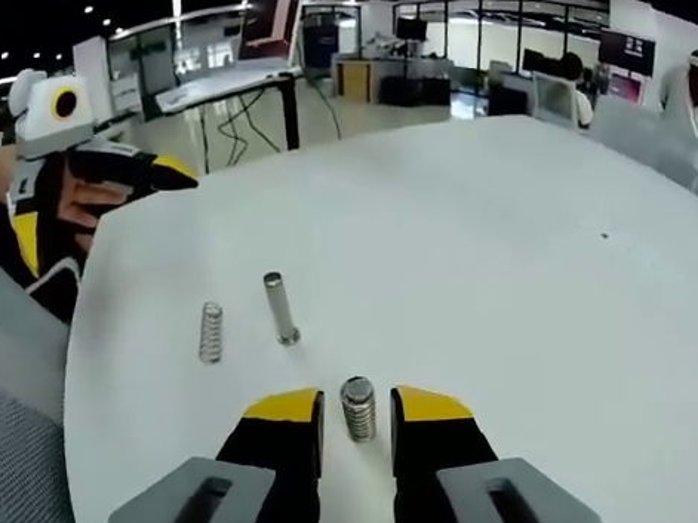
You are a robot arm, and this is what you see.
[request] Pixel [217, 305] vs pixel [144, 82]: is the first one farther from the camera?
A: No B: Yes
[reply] A: No
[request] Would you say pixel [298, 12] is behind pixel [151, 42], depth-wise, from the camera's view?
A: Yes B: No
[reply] B: No
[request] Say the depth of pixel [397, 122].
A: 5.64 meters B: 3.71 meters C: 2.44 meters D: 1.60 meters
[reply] B: 3.71 meters
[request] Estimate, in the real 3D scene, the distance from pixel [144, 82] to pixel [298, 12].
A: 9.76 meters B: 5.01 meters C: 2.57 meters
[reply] B: 5.01 meters
